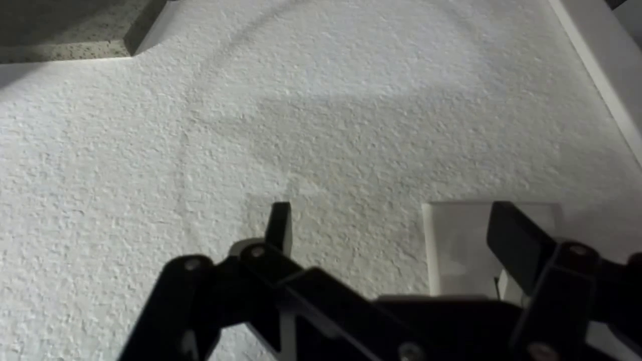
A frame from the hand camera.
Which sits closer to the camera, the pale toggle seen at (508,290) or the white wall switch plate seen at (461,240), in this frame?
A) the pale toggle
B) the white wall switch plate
A
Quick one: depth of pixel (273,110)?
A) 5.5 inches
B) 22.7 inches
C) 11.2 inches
C
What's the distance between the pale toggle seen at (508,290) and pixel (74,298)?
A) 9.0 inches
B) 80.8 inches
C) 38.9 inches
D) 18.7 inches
A
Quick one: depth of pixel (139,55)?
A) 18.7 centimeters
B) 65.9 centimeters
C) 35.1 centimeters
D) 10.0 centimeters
C
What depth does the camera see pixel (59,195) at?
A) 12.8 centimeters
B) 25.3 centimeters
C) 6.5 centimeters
B
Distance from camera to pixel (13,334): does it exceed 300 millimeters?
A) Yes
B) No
B
